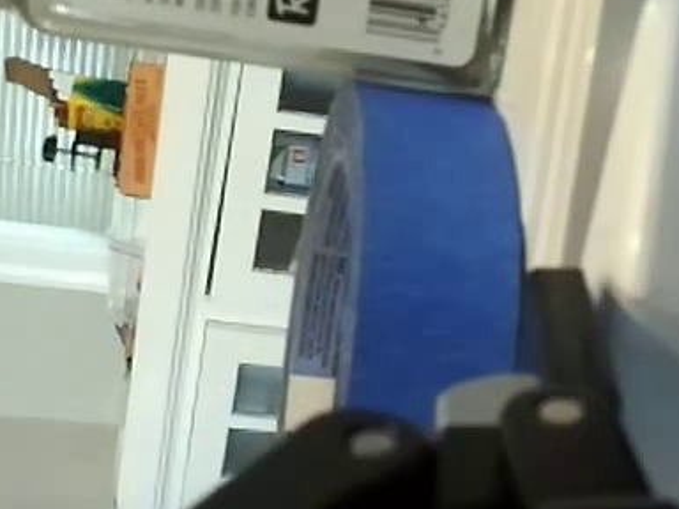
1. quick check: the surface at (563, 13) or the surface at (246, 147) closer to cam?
The surface at (563, 13).
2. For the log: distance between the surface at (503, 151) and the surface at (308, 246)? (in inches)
2.9 in.
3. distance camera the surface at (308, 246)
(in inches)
11.2 in.
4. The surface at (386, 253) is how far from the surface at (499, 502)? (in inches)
3.5 in.
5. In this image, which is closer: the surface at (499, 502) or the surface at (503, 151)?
The surface at (499, 502).
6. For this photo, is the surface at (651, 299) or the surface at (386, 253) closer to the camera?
The surface at (651, 299).
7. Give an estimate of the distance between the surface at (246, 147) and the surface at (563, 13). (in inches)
65.7 in.
